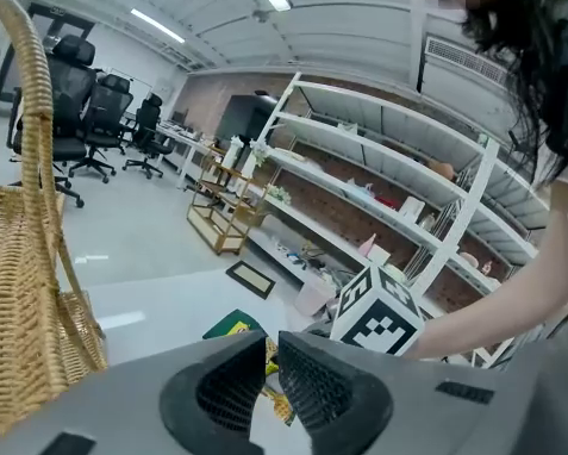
In this picture, how far from the camera is point column 143, row 242?
=> 1.04 m
What is the Euclidean distance between point column 247, row 312 and point column 384, row 248?
=> 1.80 m
Can you see whether point column 372, row 149 or point column 211, row 170 is farther from the camera?
=> point column 211, row 170
In this picture, how far from the camera is point column 206, row 131?
=> 3.28 m
Tell me the distance from the viewpoint to point column 247, row 312.
=> 0.42 m
How far is point column 384, row 248 from me, looking through this camera?
=> 1.79 m
